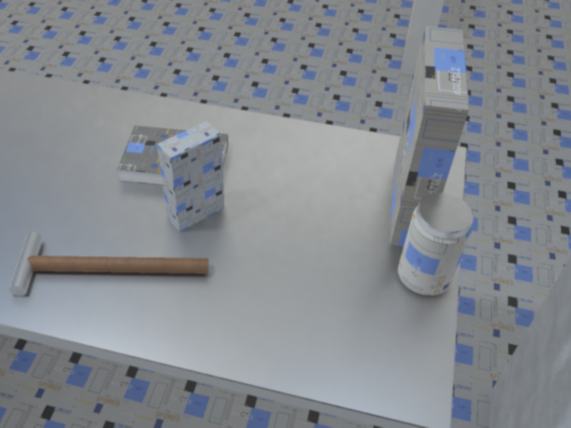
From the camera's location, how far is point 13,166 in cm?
119.2

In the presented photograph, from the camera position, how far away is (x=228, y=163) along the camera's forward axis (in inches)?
48.08

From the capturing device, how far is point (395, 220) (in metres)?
1.070

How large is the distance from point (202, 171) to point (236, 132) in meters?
0.258

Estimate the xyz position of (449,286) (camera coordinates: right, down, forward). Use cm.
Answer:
(25.6, 11.4, 103.7)

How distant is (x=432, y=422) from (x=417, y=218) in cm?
28.2

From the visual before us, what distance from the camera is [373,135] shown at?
1.291 metres

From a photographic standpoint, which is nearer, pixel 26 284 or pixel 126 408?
pixel 26 284

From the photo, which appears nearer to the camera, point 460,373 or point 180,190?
point 180,190

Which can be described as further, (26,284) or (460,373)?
(460,373)

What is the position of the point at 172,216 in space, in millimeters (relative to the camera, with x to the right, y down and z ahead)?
(-190, 4, 1091)

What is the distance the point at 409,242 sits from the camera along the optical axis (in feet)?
3.231

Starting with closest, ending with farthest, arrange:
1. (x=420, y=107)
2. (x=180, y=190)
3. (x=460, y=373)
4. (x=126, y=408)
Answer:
(x=420, y=107) < (x=180, y=190) < (x=126, y=408) < (x=460, y=373)

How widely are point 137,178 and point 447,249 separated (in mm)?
561

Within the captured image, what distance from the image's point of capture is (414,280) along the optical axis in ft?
3.335

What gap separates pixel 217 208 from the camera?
113.1cm

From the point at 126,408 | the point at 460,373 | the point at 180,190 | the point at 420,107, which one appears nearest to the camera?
the point at 420,107

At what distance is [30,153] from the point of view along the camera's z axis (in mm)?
1219

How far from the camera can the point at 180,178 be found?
1.019m

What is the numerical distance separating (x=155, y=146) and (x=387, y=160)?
1.437 ft

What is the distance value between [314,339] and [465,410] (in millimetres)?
1075

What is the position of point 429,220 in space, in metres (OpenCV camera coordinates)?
(0.204, 0.009, 0.938)

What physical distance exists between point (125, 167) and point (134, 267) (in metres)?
0.223
